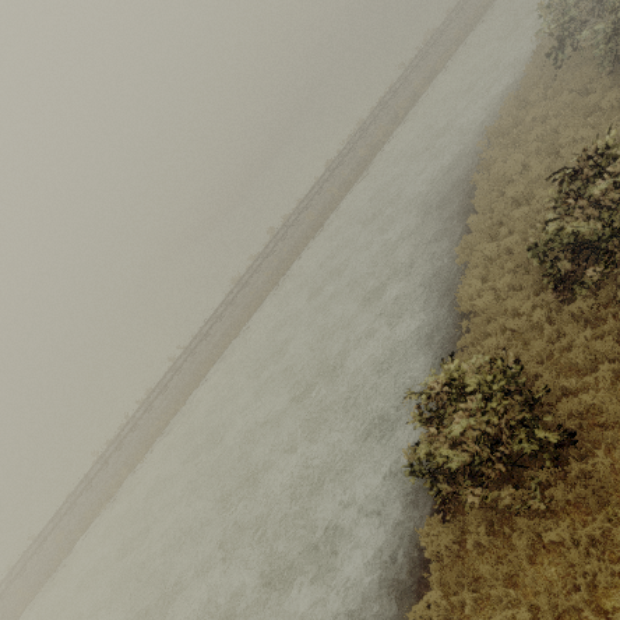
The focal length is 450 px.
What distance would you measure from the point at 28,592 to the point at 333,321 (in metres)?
21.7

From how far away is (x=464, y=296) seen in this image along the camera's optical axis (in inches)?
548

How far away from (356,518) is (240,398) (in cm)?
1126

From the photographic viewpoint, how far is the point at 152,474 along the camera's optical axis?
23214 millimetres

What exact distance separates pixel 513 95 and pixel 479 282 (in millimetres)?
11777

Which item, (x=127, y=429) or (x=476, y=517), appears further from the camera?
(x=127, y=429)

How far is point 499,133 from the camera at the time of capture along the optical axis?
63.0 feet

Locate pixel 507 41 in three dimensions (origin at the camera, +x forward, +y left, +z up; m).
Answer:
(28.08, -11.68, 15.69)

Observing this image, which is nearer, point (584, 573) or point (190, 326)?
point (584, 573)

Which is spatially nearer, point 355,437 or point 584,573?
point 584,573

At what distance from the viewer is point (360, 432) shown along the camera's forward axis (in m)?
13.7

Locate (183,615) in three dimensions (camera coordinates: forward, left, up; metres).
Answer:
(13.79, 4.18, -10.07)

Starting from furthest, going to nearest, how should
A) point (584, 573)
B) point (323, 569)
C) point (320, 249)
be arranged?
point (320, 249) > point (323, 569) > point (584, 573)

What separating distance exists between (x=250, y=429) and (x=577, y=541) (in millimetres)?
13668

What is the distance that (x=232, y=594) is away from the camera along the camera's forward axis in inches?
507

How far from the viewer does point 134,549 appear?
19176mm

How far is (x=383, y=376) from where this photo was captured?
1476 cm

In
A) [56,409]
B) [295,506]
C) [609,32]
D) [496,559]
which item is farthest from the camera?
[56,409]

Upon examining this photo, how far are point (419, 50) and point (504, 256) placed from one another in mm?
30807

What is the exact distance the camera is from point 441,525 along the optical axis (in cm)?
905
